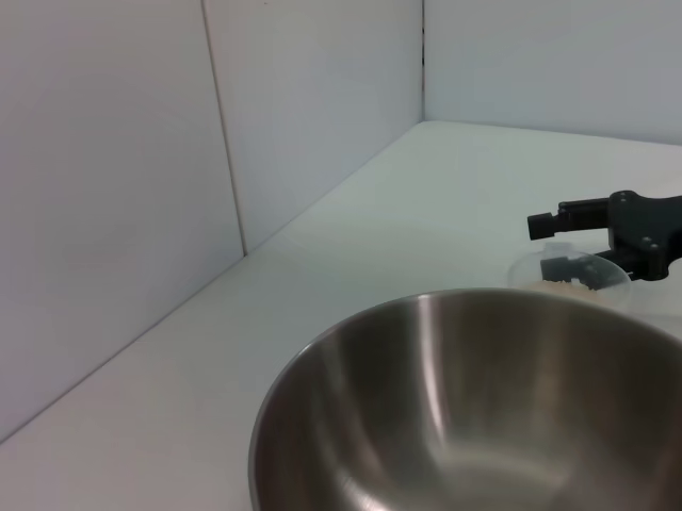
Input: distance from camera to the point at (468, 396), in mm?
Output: 376
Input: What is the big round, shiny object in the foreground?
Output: A bowl
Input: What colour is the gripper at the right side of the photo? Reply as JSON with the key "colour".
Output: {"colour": "black"}
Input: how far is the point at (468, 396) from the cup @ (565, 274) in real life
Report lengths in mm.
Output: 118
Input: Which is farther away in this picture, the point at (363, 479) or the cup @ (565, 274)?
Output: cup @ (565, 274)
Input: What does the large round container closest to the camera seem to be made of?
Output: It seems to be made of brushed metal, like stainless steel.
